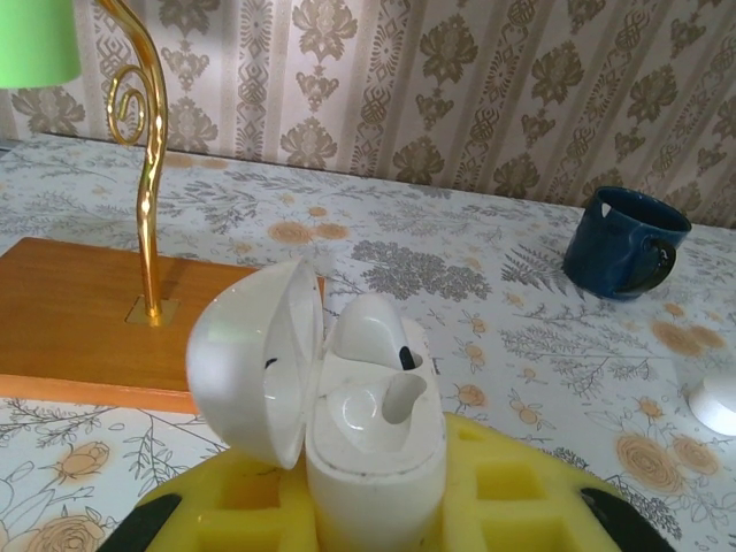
Which way does the lid seen at (254,347) slide in the picture if it's pulled away from the earbud seen at (369,330), left or right?
A) right B) left
B
Facing the same way as the lens, would the lid seen at (254,347) be off to your left or right?
A) left B) right
A
